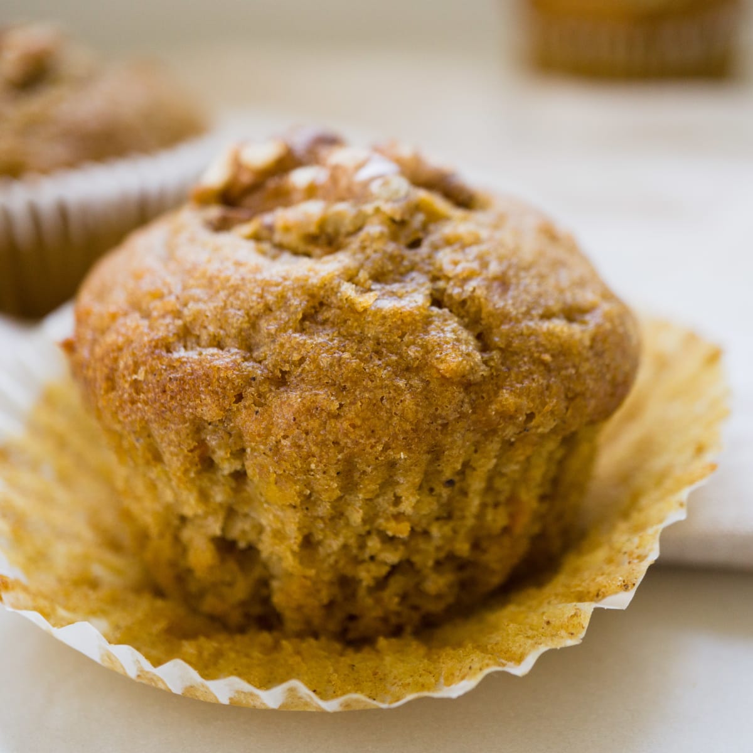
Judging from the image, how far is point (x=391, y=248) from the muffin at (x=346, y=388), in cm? 2.3 centimetres
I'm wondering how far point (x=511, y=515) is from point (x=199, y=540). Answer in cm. 4.2 centimetres
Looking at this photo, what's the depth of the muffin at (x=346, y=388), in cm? 16.6 centimetres
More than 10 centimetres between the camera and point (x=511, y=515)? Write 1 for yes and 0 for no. 1
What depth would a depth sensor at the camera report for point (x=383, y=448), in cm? 16.4 centimetres
